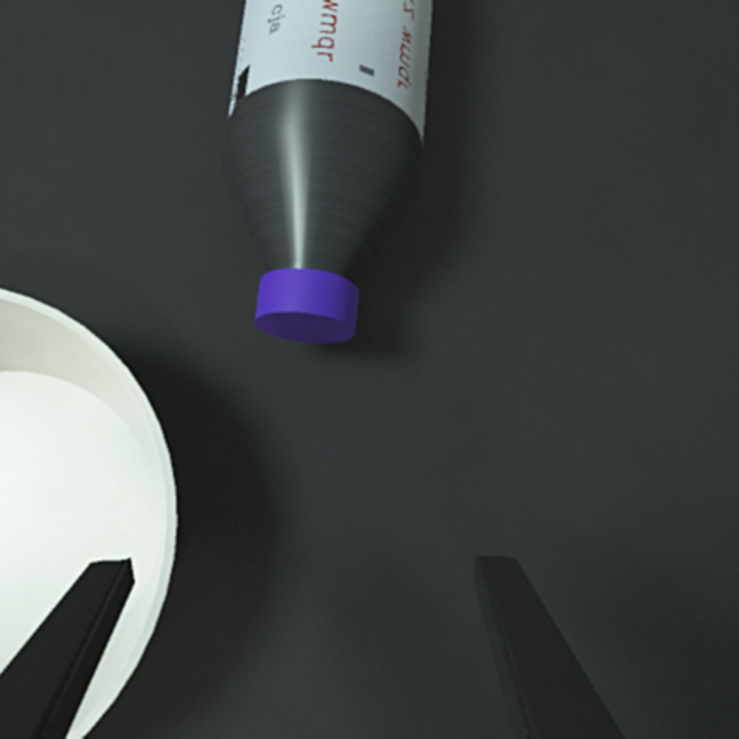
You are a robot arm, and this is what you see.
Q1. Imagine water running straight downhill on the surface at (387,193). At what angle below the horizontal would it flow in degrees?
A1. Around 59°.

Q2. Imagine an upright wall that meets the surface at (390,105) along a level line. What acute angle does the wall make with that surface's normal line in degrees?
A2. Around 37°.

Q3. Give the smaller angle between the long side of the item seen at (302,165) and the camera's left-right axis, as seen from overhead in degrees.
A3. Around 85°.

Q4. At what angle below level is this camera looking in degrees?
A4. Around 76°.

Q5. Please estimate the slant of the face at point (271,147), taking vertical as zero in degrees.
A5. Around 50°.

